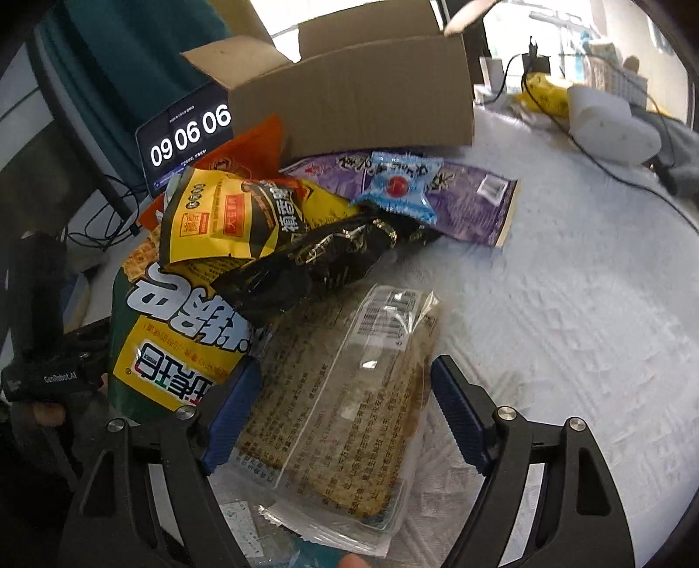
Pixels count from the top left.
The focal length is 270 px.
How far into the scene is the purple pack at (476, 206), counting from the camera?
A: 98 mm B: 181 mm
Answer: B
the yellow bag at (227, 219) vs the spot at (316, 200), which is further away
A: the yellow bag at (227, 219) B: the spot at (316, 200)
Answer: B
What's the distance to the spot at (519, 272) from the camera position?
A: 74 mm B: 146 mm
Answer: B
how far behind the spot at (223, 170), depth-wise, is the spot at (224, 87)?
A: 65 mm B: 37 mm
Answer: B
